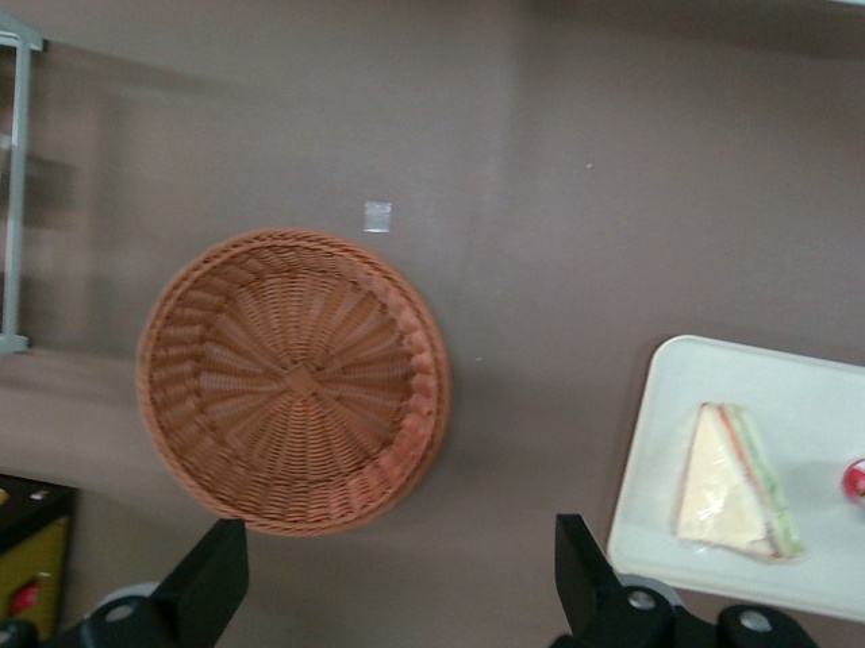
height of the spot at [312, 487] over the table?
approx. 17 millimetres
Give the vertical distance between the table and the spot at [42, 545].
approx. 47 millimetres
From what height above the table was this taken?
approx. 538 millimetres
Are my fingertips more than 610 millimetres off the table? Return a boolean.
false
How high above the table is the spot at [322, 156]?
approx. 0 millimetres
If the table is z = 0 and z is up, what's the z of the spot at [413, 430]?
approx. 37 millimetres
